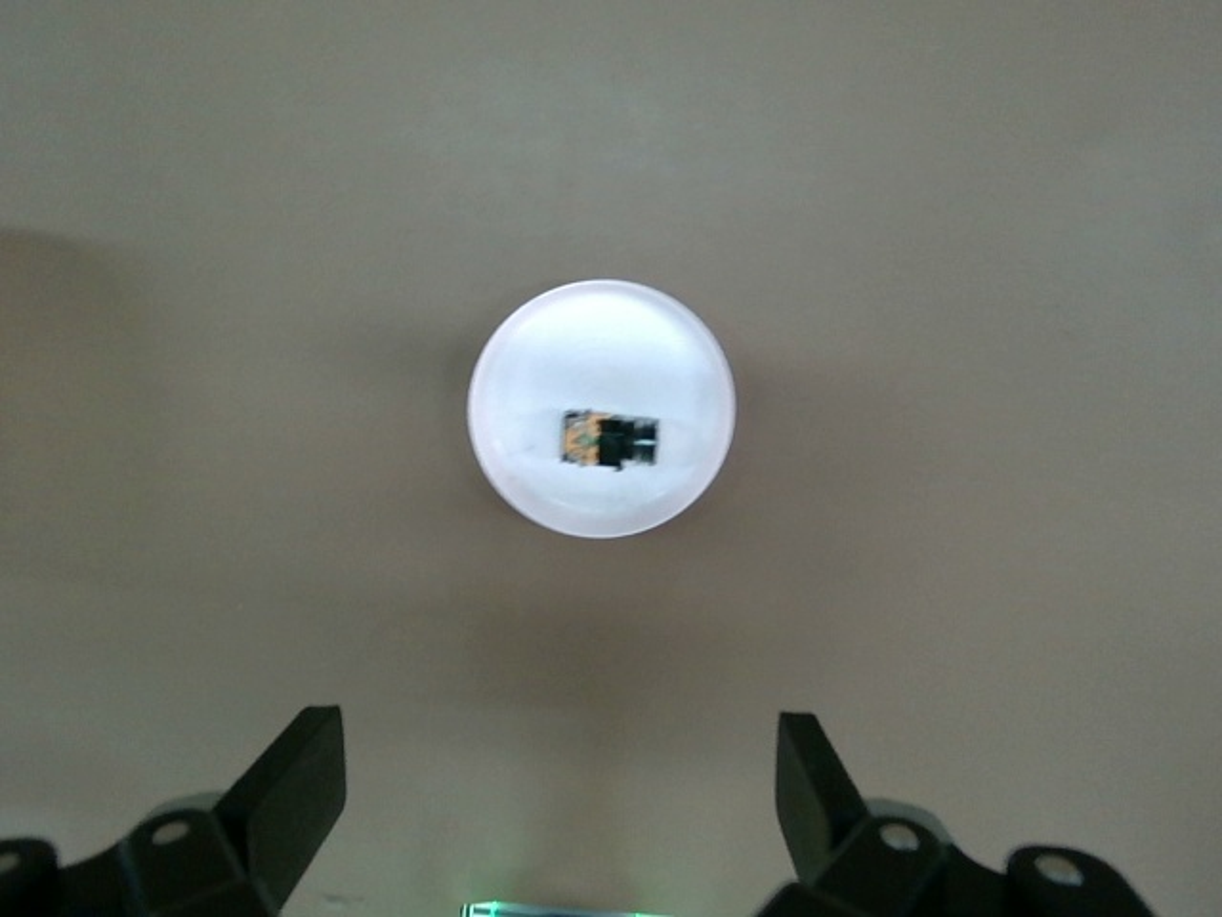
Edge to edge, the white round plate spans seven inches.
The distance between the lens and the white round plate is twenty inches.
